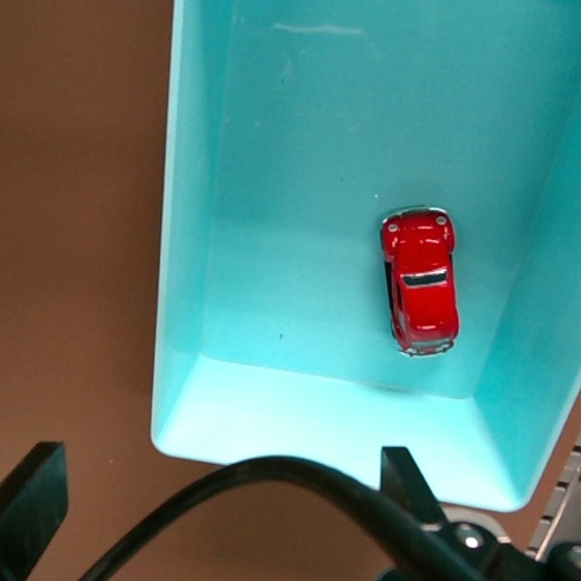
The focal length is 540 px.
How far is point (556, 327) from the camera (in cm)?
32.2
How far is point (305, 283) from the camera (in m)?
0.391
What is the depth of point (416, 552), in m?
0.096
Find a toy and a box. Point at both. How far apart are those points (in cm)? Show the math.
Toy: pixel (420, 300), depth ≈ 36.1 cm
Box: pixel (191, 275), depth ≈ 35.4 cm
Gap in the image plane ≈ 15.5 cm
Depth gap = 36.1 - 35.4 = 0.7 cm
Distance = √(gap in the image plane² + depth gap²) = √(15.5² + 0.7²) = 15.5 cm
